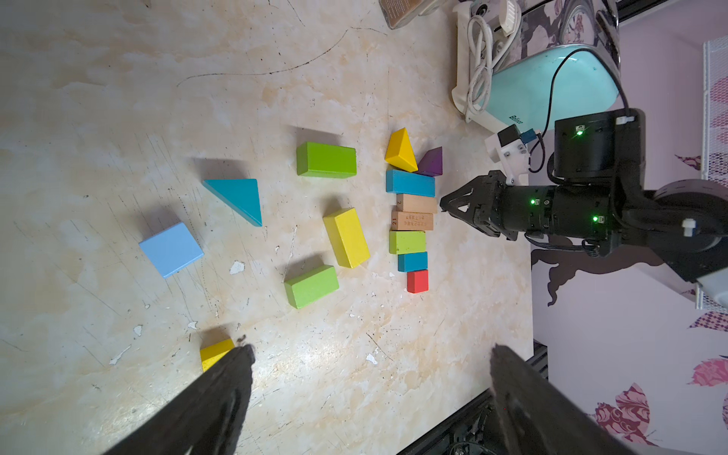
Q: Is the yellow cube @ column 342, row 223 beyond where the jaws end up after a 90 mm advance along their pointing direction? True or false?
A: True.
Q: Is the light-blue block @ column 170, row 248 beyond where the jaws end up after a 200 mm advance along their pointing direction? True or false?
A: False.
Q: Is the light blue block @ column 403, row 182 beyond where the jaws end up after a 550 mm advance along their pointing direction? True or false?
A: False.
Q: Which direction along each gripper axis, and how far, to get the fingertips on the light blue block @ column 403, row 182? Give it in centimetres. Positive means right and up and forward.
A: (5.3, -3.2, 28.0)
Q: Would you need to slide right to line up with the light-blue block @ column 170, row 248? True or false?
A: False.
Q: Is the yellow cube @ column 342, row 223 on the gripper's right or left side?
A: left
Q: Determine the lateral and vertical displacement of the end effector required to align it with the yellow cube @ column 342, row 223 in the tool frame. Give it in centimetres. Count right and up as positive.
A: (-2.6, -4.3)
